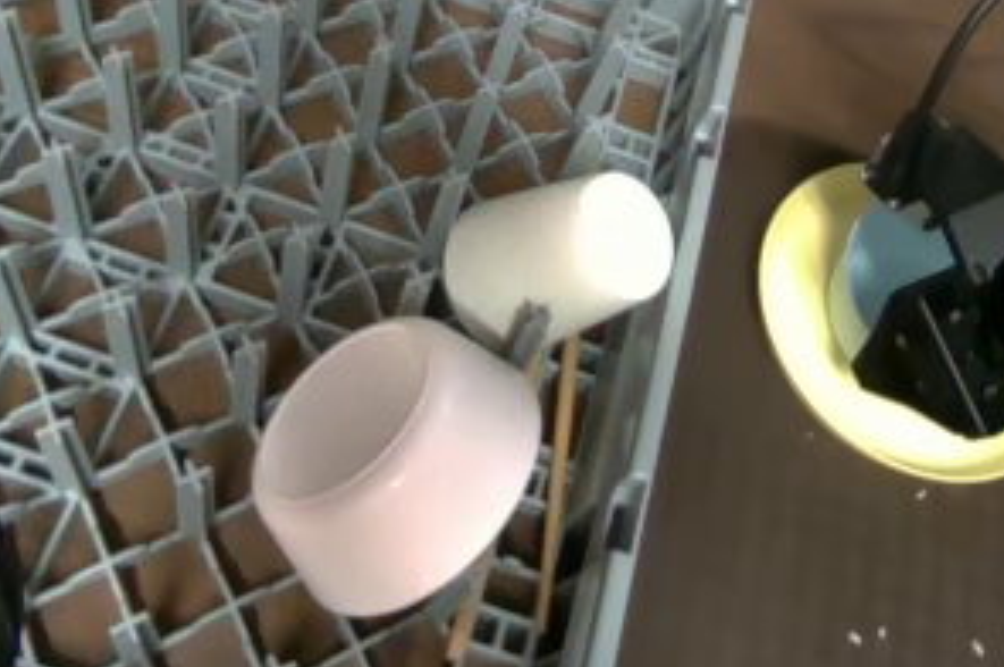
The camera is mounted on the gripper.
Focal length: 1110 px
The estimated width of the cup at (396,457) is 10.7 cm.
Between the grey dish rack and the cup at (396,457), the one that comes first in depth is the cup.
